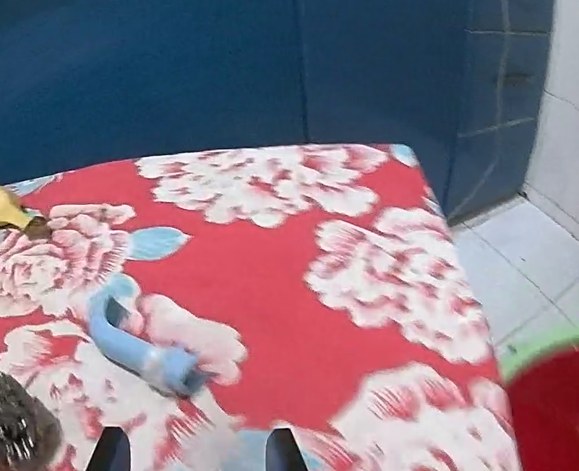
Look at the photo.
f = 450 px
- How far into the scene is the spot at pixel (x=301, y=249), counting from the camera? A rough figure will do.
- It's about 10 in away.
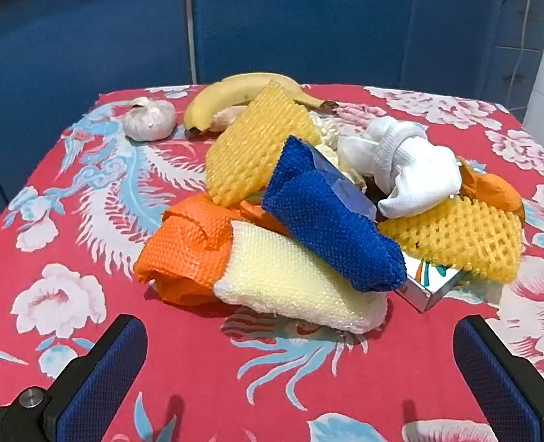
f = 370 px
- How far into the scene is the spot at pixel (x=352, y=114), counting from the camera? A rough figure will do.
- It's about 15 in away.
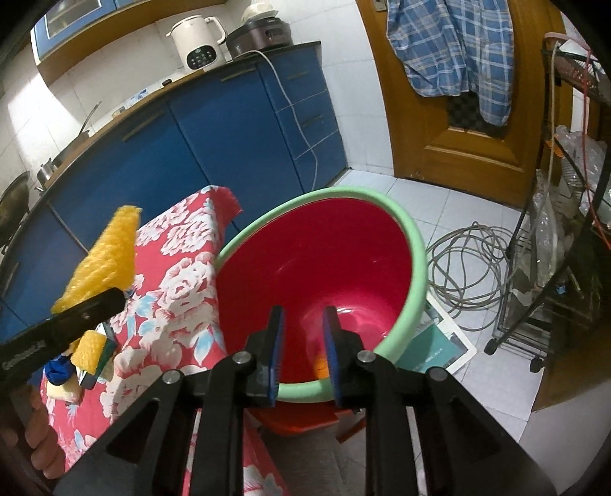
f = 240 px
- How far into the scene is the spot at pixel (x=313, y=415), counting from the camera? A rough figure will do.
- It's about 9 in away.
